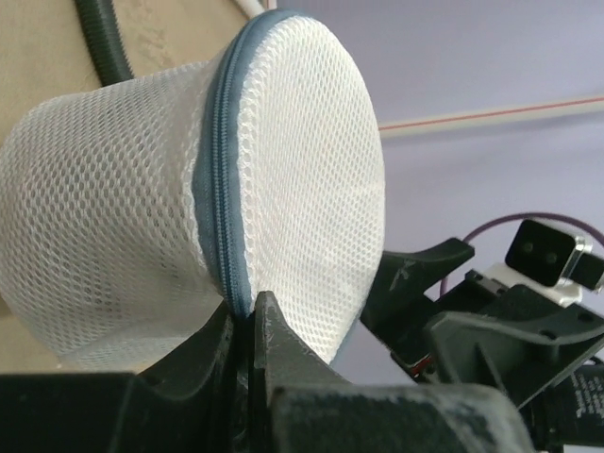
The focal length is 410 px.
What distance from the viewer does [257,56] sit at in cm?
13.0

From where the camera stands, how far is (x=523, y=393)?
217 mm

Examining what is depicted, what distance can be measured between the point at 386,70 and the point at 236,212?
738 millimetres

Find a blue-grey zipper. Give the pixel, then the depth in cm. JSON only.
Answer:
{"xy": [214, 189], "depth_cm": 11.2}

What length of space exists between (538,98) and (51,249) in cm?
77.7

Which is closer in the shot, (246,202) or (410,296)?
(246,202)

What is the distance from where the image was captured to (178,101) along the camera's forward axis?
12.8 centimetres

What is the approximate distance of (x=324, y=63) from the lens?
0.574ft

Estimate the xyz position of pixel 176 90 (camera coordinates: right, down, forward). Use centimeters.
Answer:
(-4.3, -4.6, 13.5)

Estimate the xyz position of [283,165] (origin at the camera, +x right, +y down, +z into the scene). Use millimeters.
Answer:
(-8, -25, 167)

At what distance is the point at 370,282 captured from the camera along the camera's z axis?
0.242 metres

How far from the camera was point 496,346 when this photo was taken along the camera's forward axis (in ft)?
0.704

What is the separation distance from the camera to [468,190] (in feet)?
2.381

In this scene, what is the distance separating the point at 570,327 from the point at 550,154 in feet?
1.839

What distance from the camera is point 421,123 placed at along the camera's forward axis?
629 mm

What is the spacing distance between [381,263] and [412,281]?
0.130 ft

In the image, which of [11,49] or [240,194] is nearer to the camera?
[240,194]

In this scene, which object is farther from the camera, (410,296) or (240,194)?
(410,296)
